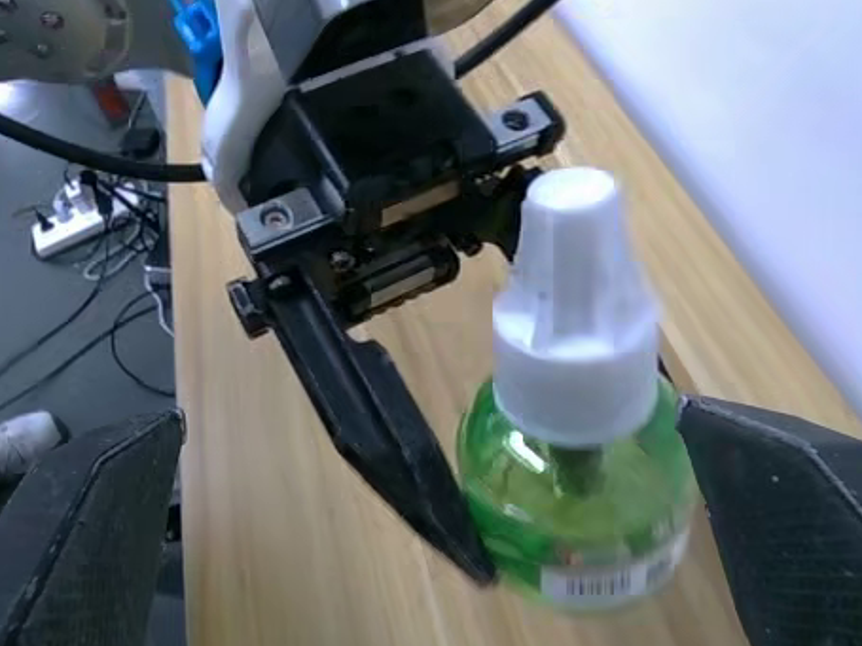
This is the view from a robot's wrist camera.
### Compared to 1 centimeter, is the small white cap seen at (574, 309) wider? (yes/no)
yes

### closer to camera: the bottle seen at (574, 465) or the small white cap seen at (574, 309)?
Measured from the camera, the closer of the bottle seen at (574, 465) and the small white cap seen at (574, 309) is the small white cap.

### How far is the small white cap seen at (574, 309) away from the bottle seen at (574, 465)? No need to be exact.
From the small white cap seen at (574, 309) to the bottle seen at (574, 465) it is 3 centimeters.

